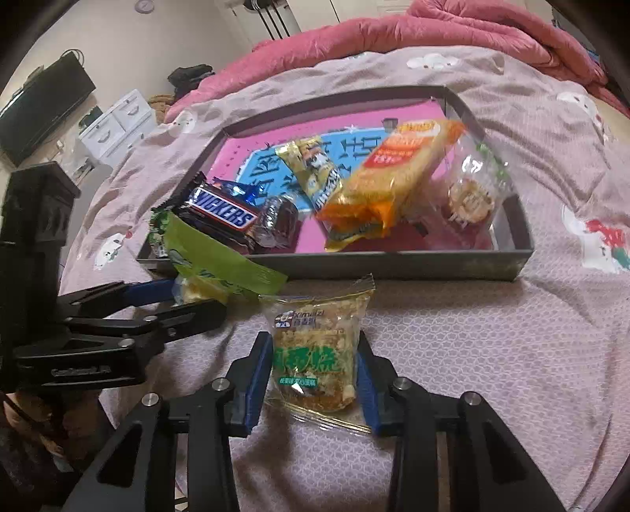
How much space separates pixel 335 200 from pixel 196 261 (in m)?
0.084

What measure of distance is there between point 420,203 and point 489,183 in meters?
0.042

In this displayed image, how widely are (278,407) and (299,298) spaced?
6.0 centimetres

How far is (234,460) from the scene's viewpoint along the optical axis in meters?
0.104

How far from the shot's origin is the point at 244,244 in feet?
0.560

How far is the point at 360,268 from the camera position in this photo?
0.122m

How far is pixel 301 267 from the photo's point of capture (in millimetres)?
134

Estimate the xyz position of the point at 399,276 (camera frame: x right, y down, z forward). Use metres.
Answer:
(0.046, 0.000, 0.122)

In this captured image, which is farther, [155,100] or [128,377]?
[155,100]

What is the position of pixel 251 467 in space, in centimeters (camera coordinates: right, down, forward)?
(-3.4, 10.6, 9.9)

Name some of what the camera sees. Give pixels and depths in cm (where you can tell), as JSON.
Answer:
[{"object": "wall TV", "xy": [43, 106]}, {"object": "clear green-label cake packet", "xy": [315, 347]}, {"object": "tray", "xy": [393, 268], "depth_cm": 11.6}]

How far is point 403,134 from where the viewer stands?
0.378 feet

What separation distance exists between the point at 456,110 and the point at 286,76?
36.7 centimetres

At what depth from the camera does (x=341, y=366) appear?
101mm

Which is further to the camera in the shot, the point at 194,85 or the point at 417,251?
the point at 194,85

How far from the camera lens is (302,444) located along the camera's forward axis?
100 mm

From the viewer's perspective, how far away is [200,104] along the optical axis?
429 millimetres

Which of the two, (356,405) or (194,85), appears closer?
(356,405)
